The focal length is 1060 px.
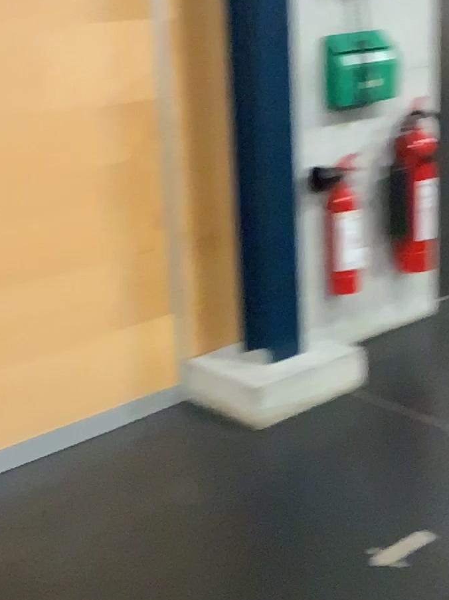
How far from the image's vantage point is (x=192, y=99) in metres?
3.41

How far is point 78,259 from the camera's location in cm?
338

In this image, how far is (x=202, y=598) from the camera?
2.60 m

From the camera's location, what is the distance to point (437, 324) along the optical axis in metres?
4.25

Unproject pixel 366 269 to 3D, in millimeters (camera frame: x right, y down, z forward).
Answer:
(562, -122, 4159)

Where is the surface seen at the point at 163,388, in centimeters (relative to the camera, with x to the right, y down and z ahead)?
(-21, 31, 372)

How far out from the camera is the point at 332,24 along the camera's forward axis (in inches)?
149

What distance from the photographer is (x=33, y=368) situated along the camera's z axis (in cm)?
336

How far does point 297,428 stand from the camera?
3.50 meters

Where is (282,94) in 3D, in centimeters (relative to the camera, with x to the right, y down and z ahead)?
(20, -71, 362)

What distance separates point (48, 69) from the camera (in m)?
3.17

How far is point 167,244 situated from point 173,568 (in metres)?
1.20

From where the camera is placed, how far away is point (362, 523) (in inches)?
113
